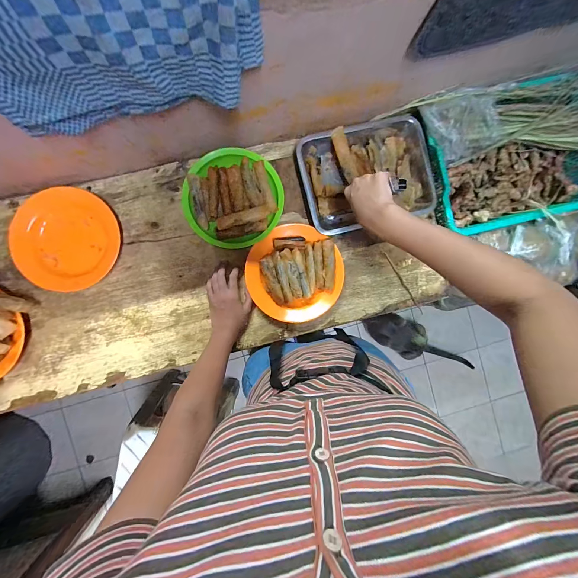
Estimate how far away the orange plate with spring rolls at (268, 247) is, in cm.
60.1
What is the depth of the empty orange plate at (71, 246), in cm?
57.3
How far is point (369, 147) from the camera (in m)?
0.575
